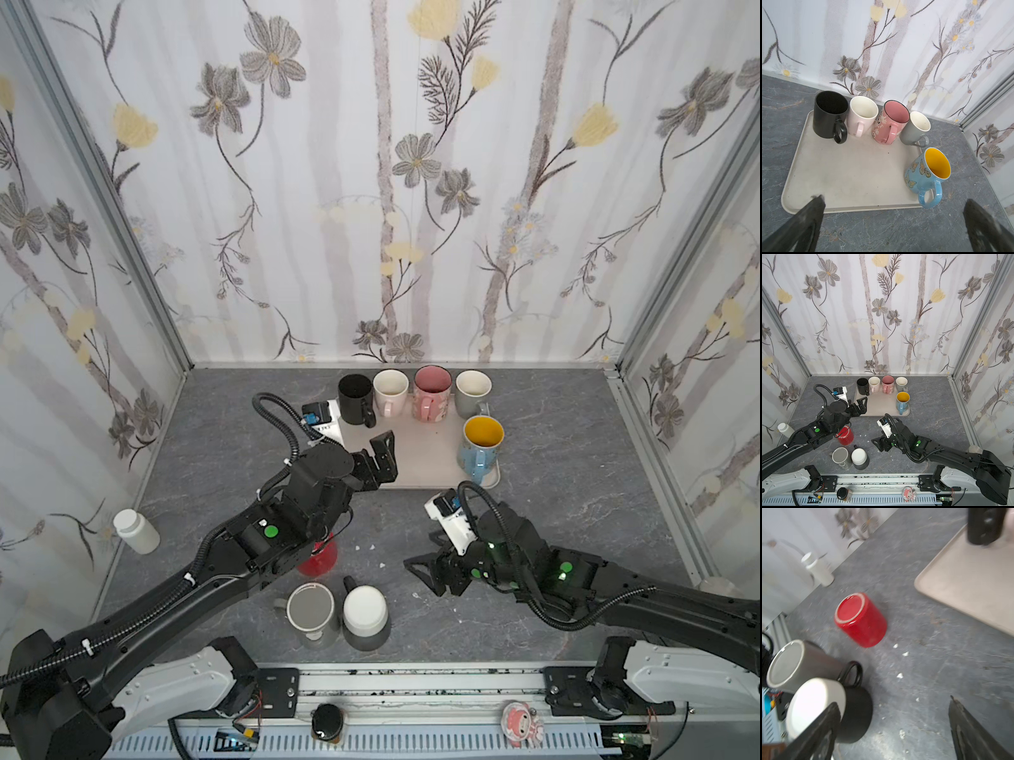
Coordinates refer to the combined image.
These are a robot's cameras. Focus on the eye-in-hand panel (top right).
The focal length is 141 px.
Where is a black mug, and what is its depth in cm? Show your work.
Pixel: (827, 117)
Opposite edges: (829, 138), (833, 91)
Size in the image = √((833 - 829)² + (138 - 91)²) = 47 px
Actual size ≈ 12.2 cm
Distance = focal length · actual size / size in the image = 141 · 12.2 / 47 = 36.6 cm
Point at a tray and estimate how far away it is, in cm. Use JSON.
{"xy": [850, 174], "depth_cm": 36.8}
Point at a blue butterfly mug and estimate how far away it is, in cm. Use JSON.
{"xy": [925, 172], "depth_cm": 35.3}
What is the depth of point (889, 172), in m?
0.42
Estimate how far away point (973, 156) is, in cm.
67.3
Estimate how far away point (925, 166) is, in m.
0.35
